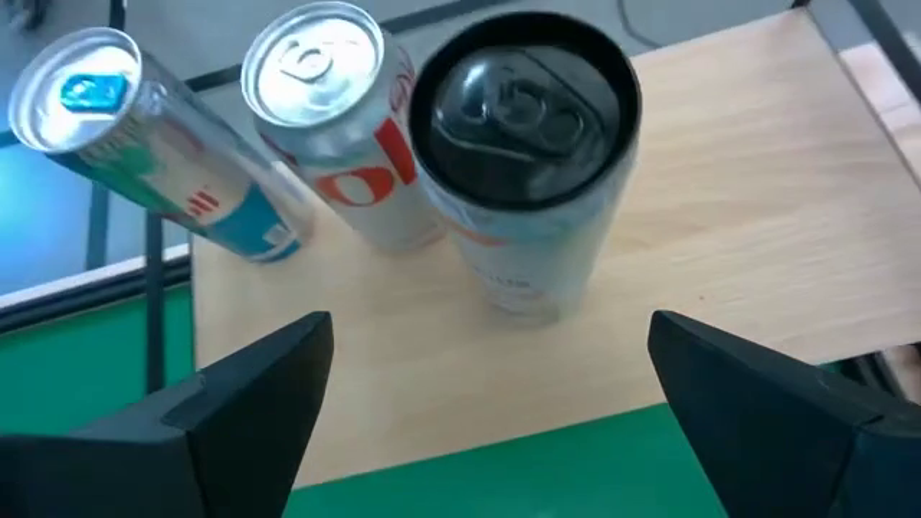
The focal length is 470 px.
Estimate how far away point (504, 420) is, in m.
0.240
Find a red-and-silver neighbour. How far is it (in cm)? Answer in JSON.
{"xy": [338, 121], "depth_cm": 15.8}
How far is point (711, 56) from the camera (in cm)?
27.6
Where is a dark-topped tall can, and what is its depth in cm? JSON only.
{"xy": [525, 160], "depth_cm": 11.2}
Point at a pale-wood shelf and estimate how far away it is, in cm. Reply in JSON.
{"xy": [720, 203], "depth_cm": 24.9}
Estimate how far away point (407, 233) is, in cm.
24.5
